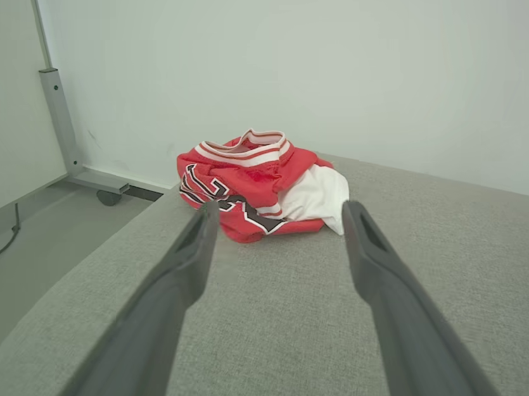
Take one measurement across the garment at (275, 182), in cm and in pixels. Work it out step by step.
Actual size ≈ 19.0 cm
Endpoints: (179, 191), (344, 177)
Size in pixels = √((344 − 179)² + (191 − 177)²) = 166 px
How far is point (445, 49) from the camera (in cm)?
55.2
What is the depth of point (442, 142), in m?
0.620
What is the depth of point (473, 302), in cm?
25.2
